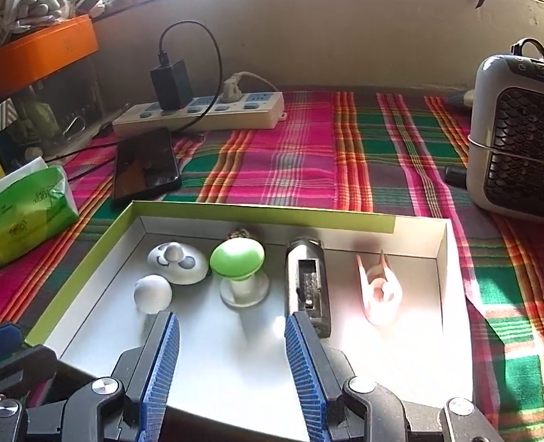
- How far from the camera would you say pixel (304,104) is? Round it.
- 19 in, roughly.
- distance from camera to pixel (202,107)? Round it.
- It's about 18 in away.
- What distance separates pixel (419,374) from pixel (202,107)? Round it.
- 16 in
